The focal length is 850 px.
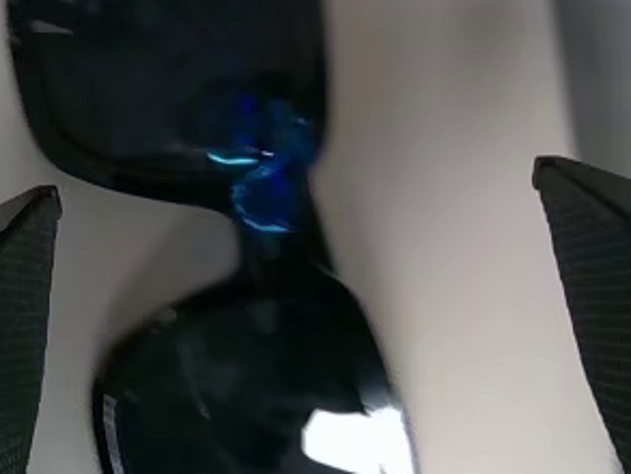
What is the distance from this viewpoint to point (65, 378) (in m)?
0.14

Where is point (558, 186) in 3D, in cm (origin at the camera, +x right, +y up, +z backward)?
(3.4, 0.7, -12.2)

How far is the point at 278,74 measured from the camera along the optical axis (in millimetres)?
140

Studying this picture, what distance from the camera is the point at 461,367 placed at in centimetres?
16.4

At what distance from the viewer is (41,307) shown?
4.47 inches

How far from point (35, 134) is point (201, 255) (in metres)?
0.04

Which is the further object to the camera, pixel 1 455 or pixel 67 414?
pixel 67 414

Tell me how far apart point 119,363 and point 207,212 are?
0.03 m

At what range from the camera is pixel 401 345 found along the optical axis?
0.526 feet

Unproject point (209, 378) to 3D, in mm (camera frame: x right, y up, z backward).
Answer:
(-17, -23, -139)

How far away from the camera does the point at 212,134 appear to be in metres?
0.14

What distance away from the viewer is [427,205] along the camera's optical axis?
15.9 centimetres

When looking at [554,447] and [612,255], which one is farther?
[554,447]

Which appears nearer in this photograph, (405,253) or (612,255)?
(612,255)

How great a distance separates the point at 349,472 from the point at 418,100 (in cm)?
6.7

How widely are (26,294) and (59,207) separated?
0.03m

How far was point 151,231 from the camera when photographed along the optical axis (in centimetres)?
14.5

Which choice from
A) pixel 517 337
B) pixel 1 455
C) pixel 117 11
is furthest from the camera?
pixel 517 337

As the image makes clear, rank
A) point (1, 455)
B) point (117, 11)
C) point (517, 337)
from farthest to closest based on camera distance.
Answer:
point (517, 337) → point (117, 11) → point (1, 455)

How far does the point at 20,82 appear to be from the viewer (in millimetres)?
135

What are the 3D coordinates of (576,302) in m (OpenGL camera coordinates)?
(0.035, -0.009, -0.118)

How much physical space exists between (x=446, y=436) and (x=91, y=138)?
0.09 metres
